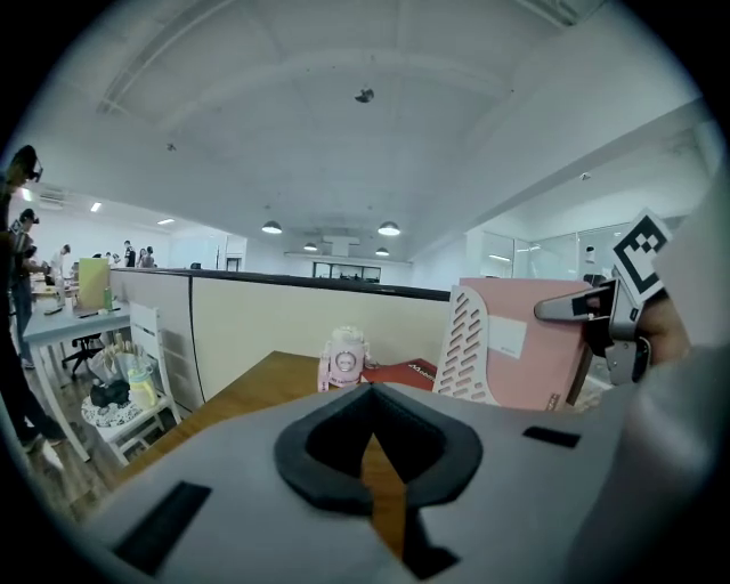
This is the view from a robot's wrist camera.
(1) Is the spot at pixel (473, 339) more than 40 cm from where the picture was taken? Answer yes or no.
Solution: No
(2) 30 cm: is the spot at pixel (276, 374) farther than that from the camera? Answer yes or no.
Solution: Yes
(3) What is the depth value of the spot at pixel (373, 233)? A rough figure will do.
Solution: About 666 cm
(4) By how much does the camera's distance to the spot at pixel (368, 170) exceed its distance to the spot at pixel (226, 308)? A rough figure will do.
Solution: About 266 cm
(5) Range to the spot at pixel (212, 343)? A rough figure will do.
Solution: About 61 cm
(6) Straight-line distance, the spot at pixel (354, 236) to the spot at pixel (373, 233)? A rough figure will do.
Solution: About 79 cm
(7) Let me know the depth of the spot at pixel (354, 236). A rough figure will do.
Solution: About 661 cm
